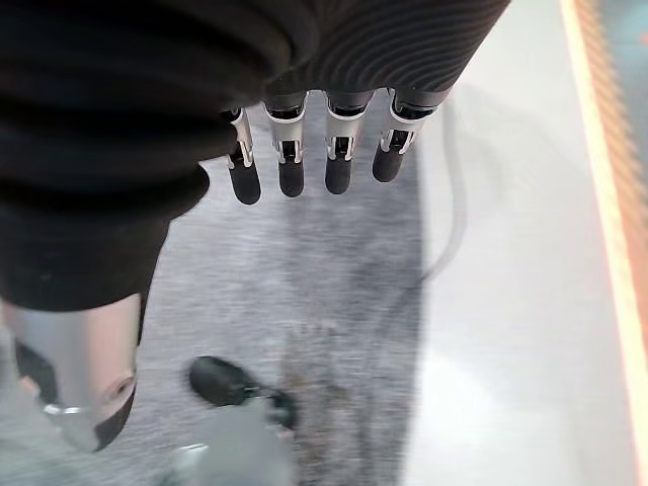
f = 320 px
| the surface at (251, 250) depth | 64 cm. |
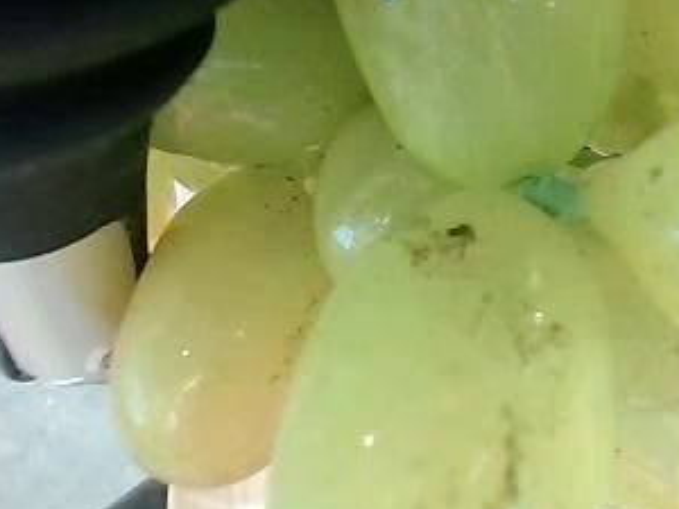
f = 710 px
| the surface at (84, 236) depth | 7 cm. |
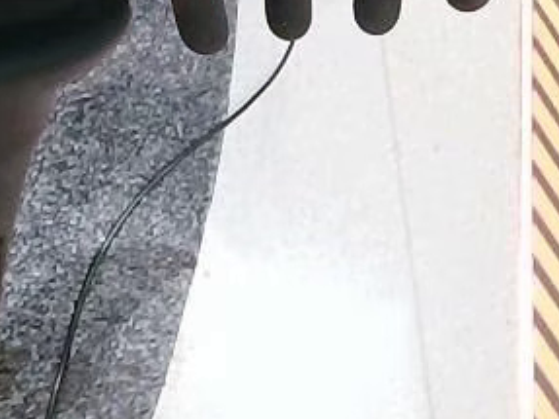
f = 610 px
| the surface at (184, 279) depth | 60 cm. |
